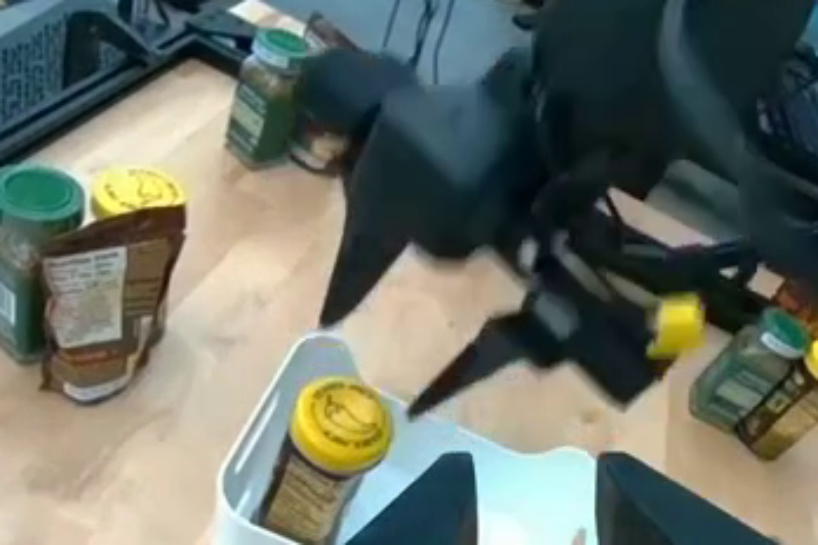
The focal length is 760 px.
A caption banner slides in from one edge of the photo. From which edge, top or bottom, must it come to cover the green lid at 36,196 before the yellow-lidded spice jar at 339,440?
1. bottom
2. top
2. top
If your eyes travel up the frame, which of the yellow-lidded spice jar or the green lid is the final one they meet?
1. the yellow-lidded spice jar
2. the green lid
2. the green lid
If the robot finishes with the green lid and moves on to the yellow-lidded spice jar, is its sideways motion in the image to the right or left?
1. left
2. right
2. right
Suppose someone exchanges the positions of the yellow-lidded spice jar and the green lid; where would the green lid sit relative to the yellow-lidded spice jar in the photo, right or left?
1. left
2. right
2. right
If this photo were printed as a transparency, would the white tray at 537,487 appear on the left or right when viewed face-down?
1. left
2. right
1. left
